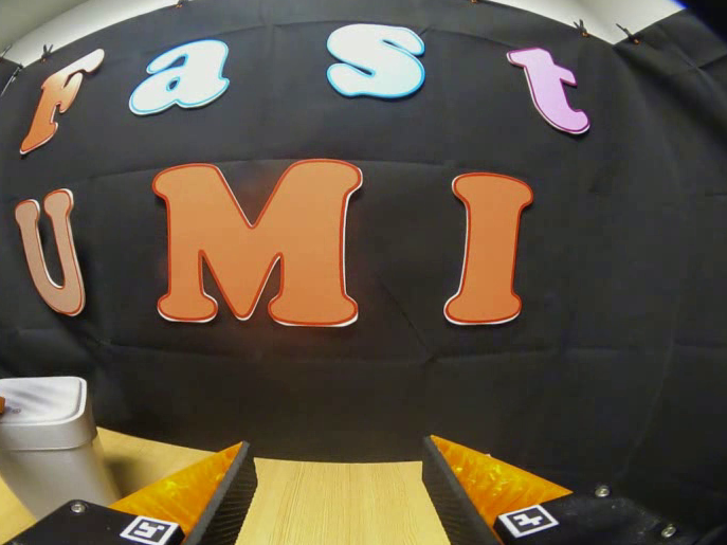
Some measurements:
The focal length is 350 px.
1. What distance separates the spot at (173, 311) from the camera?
Somewhere near 56.3 centimeters.
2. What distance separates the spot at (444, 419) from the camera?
Somewhere near 65.4 centimeters.
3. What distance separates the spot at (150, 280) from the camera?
Somewhere near 55.4 centimeters.
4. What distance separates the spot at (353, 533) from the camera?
Somewhere near 40.7 centimeters.
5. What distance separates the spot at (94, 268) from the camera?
Somewhere near 53.2 centimeters.
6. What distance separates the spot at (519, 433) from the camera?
Somewhere near 67.1 centimeters.
